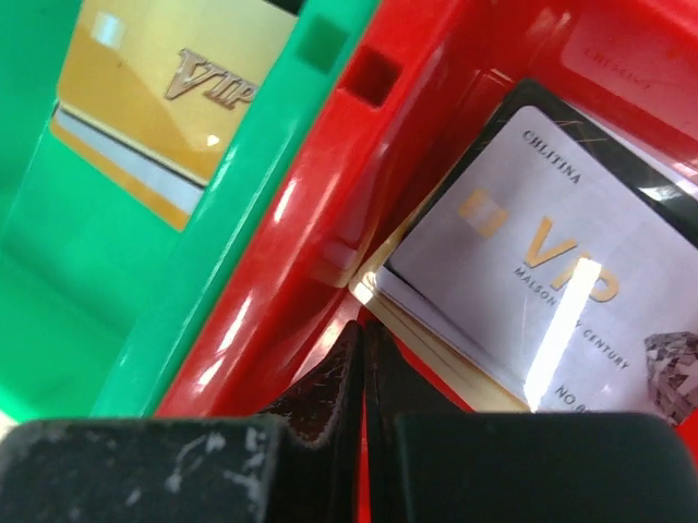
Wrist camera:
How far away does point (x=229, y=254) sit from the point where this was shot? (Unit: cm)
7.7
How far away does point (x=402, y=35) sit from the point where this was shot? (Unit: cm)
6.5
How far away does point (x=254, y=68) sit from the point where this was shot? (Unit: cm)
13.8
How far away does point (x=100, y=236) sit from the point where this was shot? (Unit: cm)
17.4
